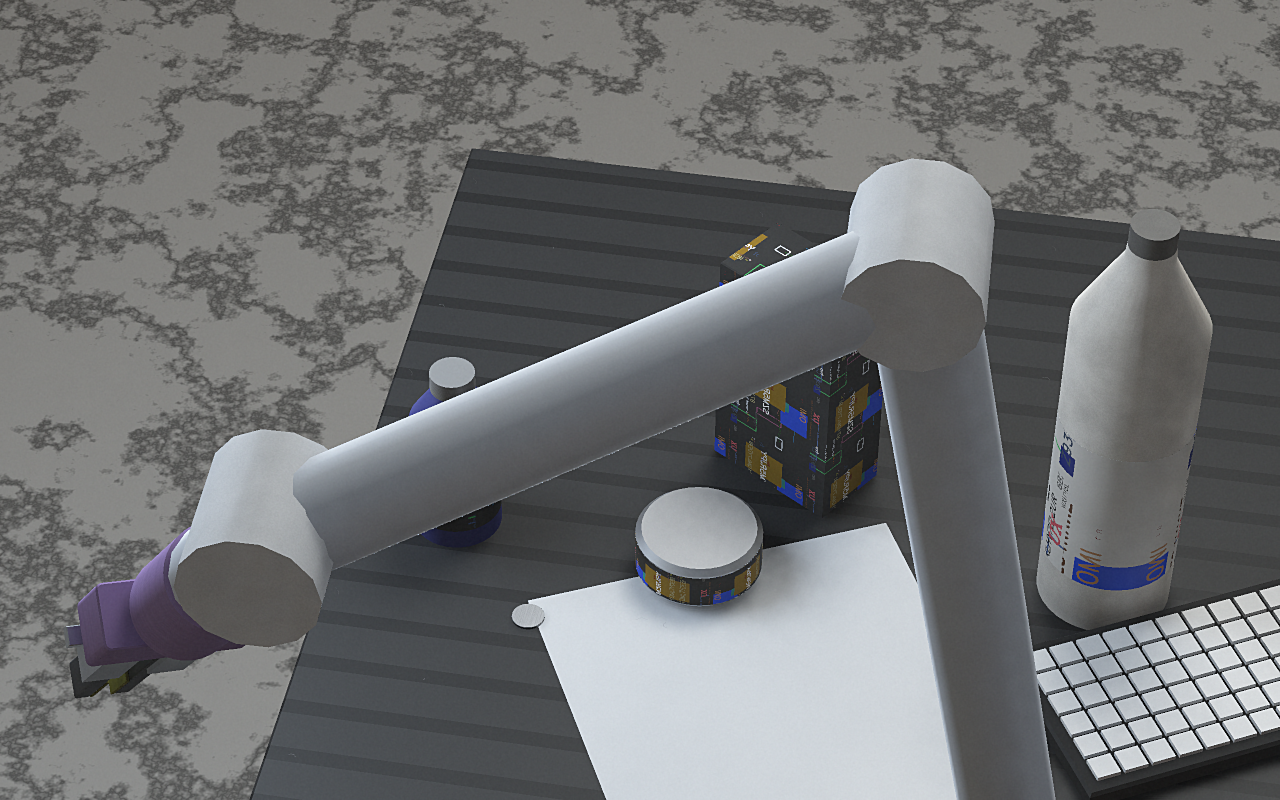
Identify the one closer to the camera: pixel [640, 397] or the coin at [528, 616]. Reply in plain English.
That would be pixel [640, 397].
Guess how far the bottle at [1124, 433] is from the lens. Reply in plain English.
Around 204cm.
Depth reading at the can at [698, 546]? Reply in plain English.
Close to 217cm.
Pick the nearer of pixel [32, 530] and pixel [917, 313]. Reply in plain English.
Pixel [917, 313] is closer.
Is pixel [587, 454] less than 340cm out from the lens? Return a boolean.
True
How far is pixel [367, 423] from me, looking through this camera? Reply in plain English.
It's roughly 363cm from the lens.
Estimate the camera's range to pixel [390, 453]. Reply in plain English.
The depth is 137cm.
